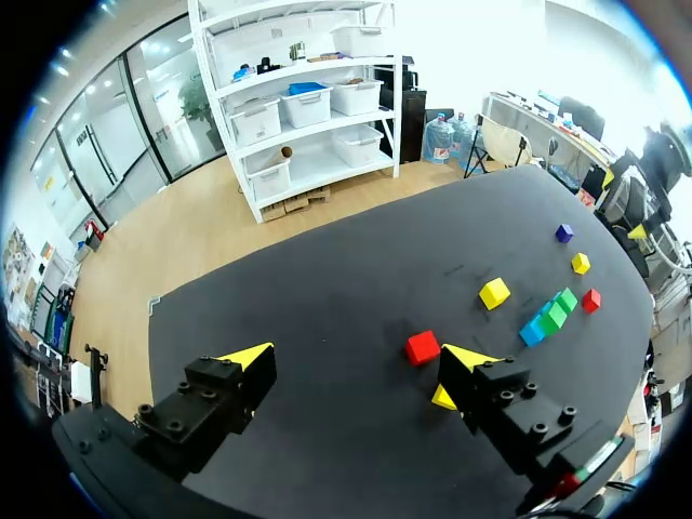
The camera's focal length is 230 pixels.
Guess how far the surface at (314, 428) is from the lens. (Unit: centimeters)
21.1

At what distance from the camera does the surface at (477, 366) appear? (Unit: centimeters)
7.3

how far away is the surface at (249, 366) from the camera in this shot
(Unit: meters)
0.079

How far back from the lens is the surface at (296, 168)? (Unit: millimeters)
1611

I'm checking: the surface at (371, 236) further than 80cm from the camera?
no

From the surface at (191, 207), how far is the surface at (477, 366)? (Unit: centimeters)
245.9

